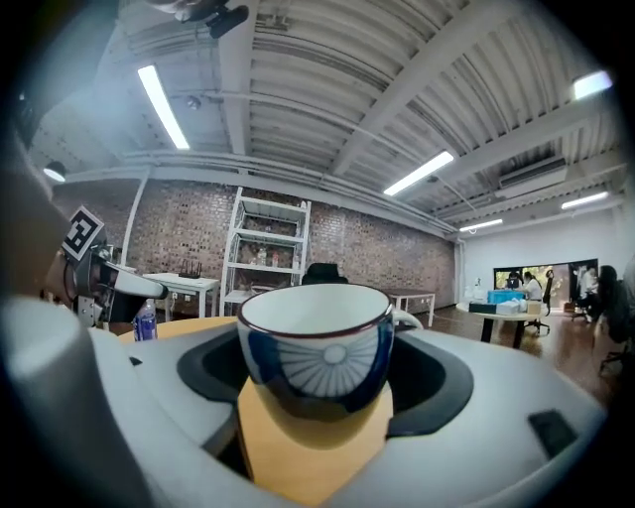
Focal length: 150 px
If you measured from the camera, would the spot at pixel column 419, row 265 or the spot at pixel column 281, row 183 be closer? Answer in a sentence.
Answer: The nearer one is the spot at pixel column 281, row 183.
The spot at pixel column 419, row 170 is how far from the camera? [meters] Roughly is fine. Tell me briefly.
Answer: 1.5 m, roughly.
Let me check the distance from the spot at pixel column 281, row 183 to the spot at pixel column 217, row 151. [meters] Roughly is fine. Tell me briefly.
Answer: Roughly 1.4 m.
